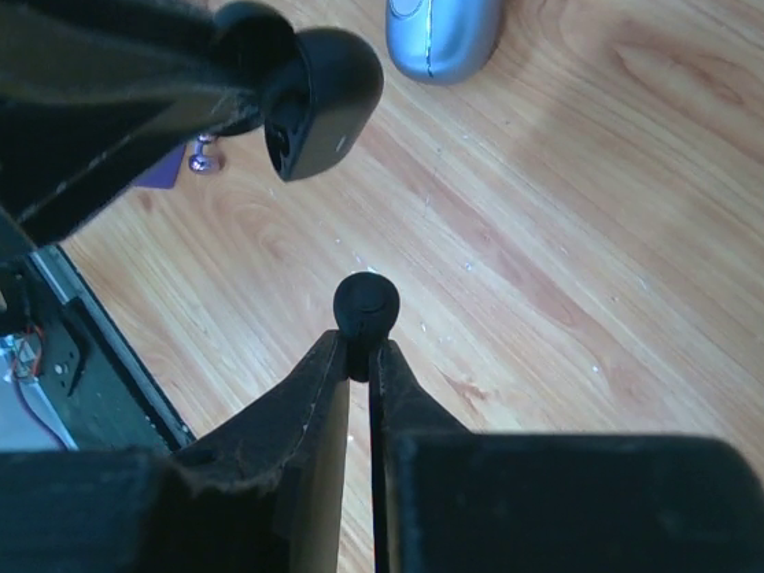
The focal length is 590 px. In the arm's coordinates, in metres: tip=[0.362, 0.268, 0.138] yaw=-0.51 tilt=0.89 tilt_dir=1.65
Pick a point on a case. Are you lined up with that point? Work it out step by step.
Case: at (323, 100)
Spot straight below the gripper: (537, 273)
Offset right in the image ≈ -0.016 m
Offset up in the image ≈ 0.061 m
Image right, in the arm's axes = (cos(yaw), sin(yaw)) = (cos(-0.51), sin(-0.51)) = (0.873, -0.488)
Image up, in the arm's axes = (-sin(yaw), cos(yaw)) = (0.488, 0.873)
Move = offset right × image right + offset up × image up = -0.016 × (0.873, -0.488) + 0.061 × (0.488, 0.873) = (0.016, 0.061) m
Target = tip + move = (0.362, 0.268) + (0.016, 0.061) = (0.378, 0.329) m
Length of the move = √(0.016² + 0.061²) = 0.063 m
Lined up (within 0.02 m)? 0.063 ≥ 0.02, so no
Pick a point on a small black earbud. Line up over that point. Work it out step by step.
Small black earbud: at (366, 307)
Spot straight below the gripper: (537, 273)
Offset right in the image ≈ 0.009 m, ignoring height (the point only appears left of the landing spot because of the viewpoint)
Offset up in the image ≈ 0.012 m, ignoring height (the point only appears below the landing spot because of the viewpoint)
Image right, in the arm's axes = (cos(yaw), sin(yaw)) = (cos(-0.51), sin(-0.51)) = (0.873, -0.488)
Image up, in the arm's axes = (-sin(yaw), cos(yaw)) = (0.488, 0.873)
Move = offset right × image right + offset up × image up = 0.009 × (0.873, -0.488) + 0.012 × (0.488, 0.873) = (0.014, 0.006) m
Target = tip + move = (0.362, 0.268) + (0.014, 0.006) = (0.376, 0.274) m
Length of the move = √(0.014² + 0.006²) = 0.015 m
Lined up already (within 0.02 m)? 0.015 < 0.02, so yes
